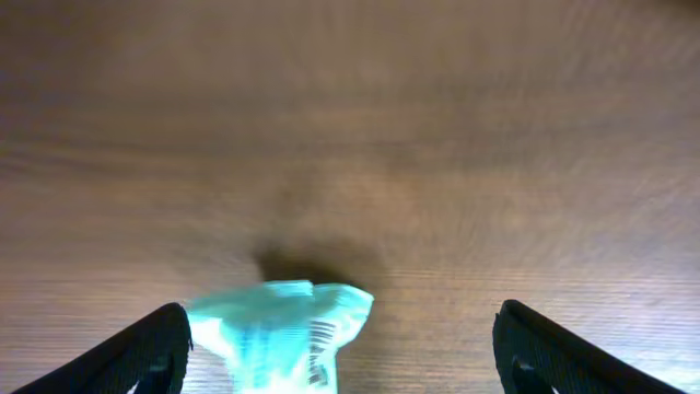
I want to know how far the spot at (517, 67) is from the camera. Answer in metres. 0.174 m
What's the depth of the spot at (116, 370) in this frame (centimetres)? 6.5 cm
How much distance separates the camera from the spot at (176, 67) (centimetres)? 19.3 cm
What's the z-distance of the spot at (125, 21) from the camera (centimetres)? 19.8 cm
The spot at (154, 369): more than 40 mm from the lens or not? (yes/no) Yes
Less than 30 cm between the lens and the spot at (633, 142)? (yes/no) Yes
